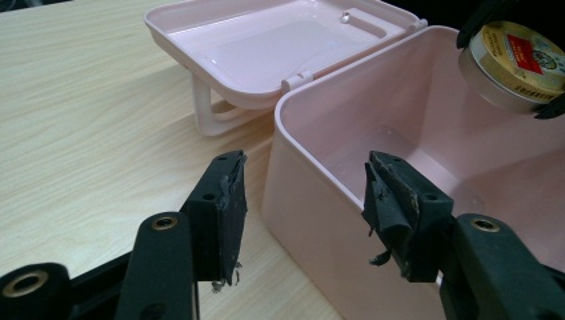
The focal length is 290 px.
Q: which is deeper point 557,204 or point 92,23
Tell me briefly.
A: Point 92,23, by depth.
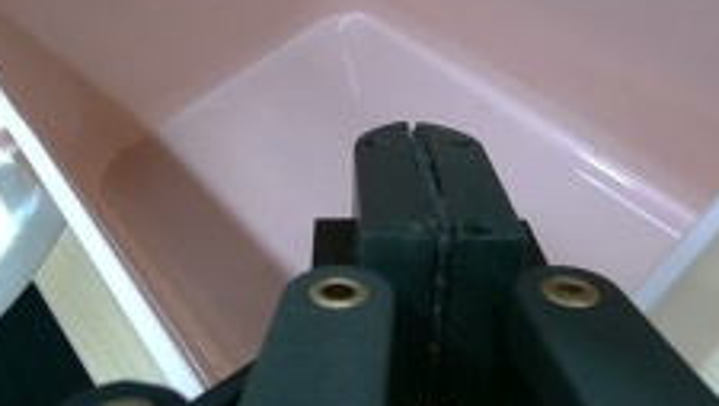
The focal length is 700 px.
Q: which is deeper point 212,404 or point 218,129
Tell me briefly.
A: Point 218,129, by depth.
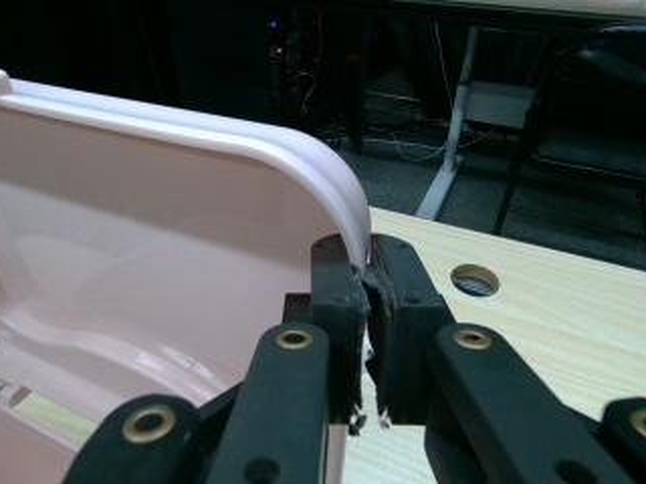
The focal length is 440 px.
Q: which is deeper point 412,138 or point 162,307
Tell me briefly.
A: Point 412,138, by depth.
